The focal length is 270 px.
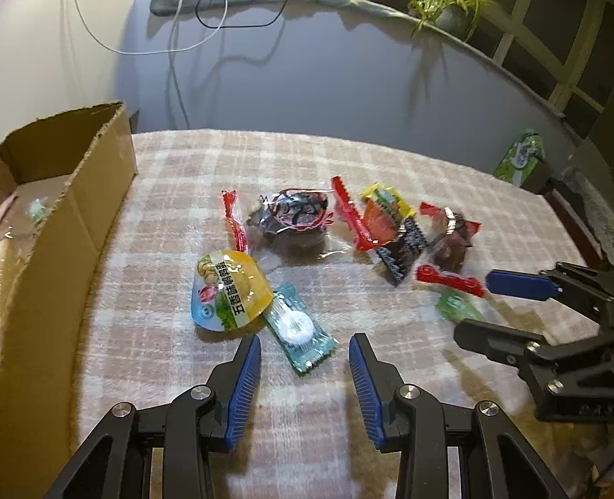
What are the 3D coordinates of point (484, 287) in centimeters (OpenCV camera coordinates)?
(13.9, 2.7, 17.9)

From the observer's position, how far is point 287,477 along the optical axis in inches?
3.38

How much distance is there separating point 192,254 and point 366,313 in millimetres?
105

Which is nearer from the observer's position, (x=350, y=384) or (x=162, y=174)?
(x=350, y=384)

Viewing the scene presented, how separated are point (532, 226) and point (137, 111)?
81.4 cm

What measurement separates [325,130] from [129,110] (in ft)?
1.595

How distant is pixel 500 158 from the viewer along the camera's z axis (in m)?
0.712

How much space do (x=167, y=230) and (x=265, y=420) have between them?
12.4 centimetres

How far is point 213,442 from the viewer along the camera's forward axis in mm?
56

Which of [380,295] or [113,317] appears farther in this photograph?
[380,295]

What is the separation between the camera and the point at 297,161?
226 millimetres

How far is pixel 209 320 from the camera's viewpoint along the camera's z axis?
0.379ft

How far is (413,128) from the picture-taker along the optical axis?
0.650 meters

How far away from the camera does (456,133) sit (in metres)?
0.657

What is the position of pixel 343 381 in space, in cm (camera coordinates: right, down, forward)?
(1.8, 6.3, 12.0)

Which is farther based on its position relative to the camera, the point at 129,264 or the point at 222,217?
the point at 222,217

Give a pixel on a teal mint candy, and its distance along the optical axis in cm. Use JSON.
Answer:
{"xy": [299, 330], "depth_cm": 12.8}

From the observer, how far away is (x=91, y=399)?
8.4cm

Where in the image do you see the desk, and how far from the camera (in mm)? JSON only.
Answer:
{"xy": [310, 419], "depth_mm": 105}
